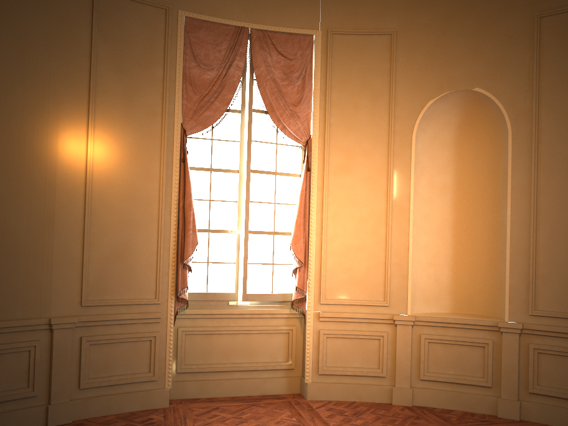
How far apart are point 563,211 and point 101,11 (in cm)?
449

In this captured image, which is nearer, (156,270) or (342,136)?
(156,270)

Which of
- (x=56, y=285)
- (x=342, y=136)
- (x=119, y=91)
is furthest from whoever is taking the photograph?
(x=342, y=136)

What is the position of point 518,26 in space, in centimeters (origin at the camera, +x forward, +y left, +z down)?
(520, -223, -178)

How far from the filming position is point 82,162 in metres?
4.93

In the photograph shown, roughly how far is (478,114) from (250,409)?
3.72m

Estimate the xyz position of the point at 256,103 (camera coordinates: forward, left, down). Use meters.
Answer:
(5.75, 0.28, -1.12)

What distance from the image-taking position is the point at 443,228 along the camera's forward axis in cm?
577

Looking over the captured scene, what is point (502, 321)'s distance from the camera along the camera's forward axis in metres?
5.05

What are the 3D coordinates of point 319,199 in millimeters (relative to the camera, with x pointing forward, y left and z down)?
(5639, -361, -136)

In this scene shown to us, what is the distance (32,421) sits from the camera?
4.54 metres

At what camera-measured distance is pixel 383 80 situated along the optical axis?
18.6 ft

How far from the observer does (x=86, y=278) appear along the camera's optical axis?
489 centimetres

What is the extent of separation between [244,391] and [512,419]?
8.58ft

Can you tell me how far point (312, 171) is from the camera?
222 inches

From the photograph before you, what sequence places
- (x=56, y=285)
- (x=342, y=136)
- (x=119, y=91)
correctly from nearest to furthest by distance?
(x=56, y=285) < (x=119, y=91) < (x=342, y=136)

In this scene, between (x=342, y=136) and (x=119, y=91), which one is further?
(x=342, y=136)

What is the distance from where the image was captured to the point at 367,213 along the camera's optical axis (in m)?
5.59

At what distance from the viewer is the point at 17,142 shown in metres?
4.58

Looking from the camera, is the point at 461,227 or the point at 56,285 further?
the point at 461,227

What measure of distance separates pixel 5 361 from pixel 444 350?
12.7 feet

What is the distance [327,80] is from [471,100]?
4.86 ft

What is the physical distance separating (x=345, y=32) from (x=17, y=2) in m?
2.97
